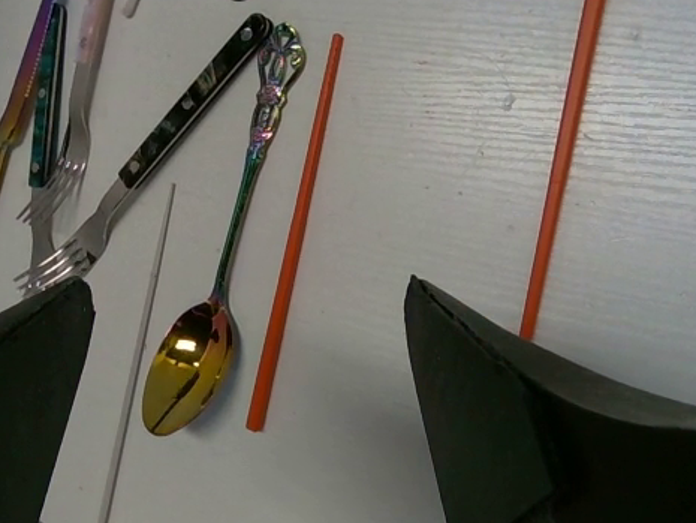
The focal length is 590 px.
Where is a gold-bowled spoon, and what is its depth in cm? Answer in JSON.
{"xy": [193, 358], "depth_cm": 27.3}
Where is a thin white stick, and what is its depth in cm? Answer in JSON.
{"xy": [150, 291], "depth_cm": 32.1}
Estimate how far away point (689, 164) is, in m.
0.195
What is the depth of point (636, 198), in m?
0.203
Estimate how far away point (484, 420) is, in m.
0.095
